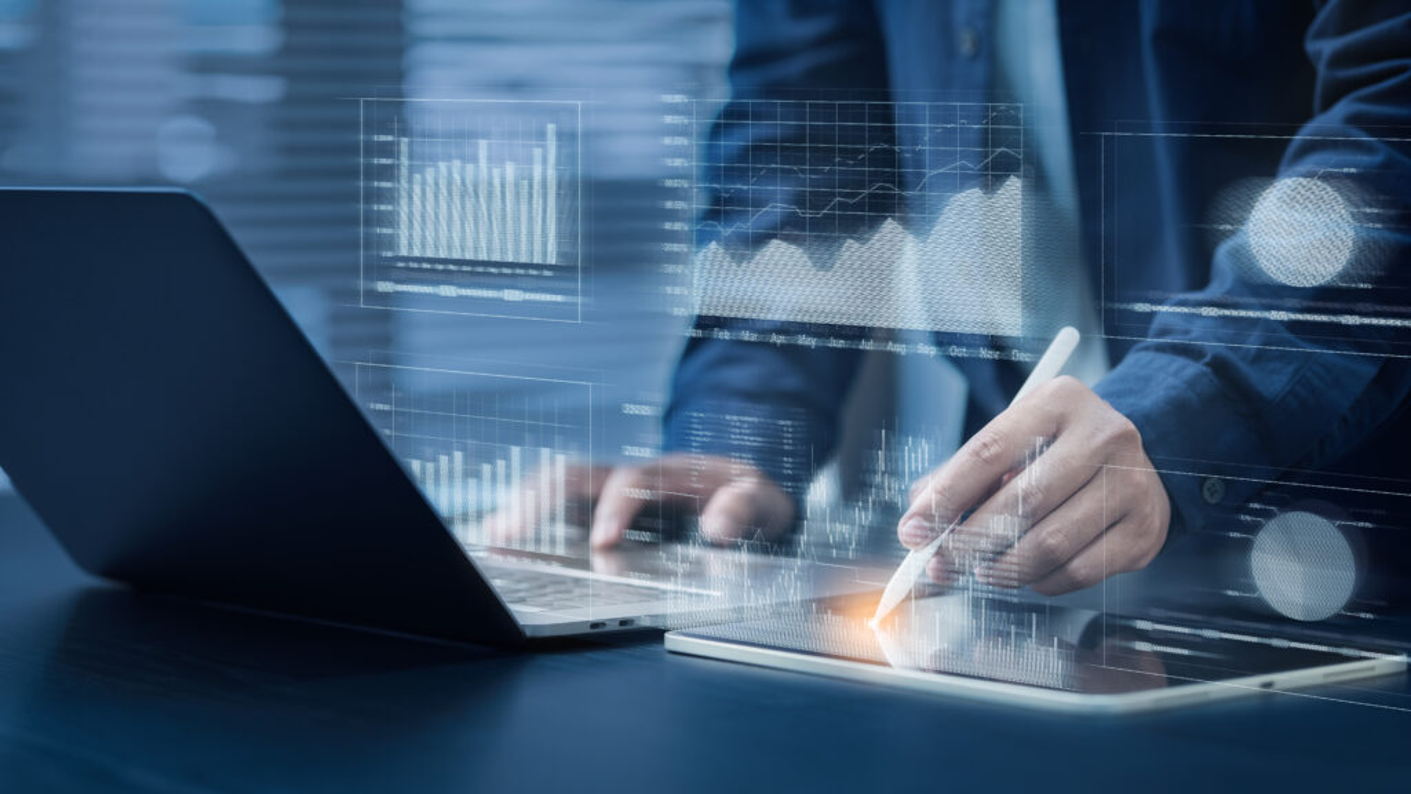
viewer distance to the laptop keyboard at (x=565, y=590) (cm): 135.0
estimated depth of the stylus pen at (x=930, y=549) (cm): 124.2
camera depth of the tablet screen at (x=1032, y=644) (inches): 47.7
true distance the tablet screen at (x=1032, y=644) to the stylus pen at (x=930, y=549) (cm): 6.3
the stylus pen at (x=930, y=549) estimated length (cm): 15.2
